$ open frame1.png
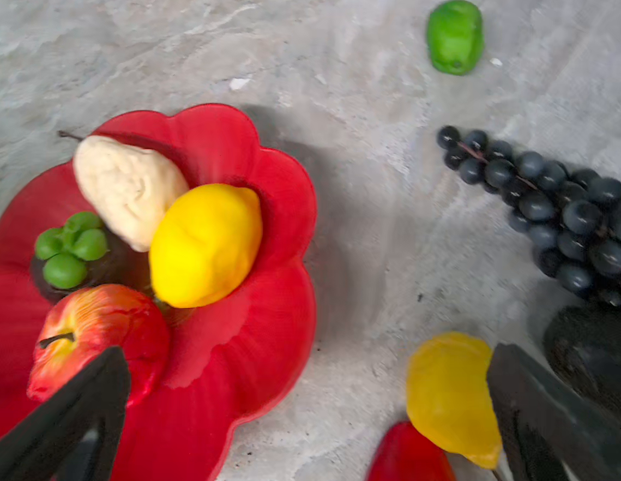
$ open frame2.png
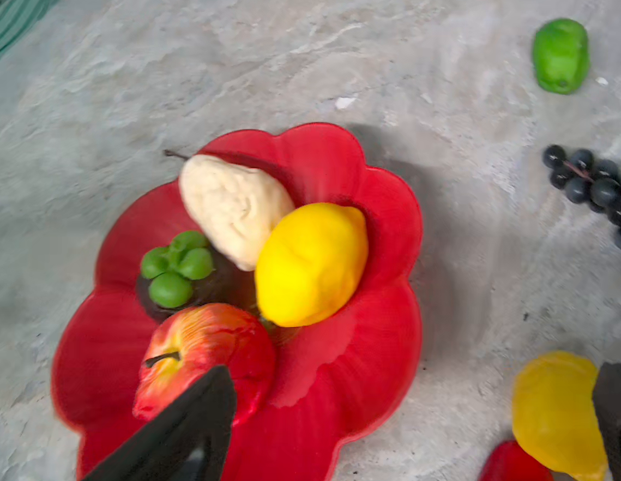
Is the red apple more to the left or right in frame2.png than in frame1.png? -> Right
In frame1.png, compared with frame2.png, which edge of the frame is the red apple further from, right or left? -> Right
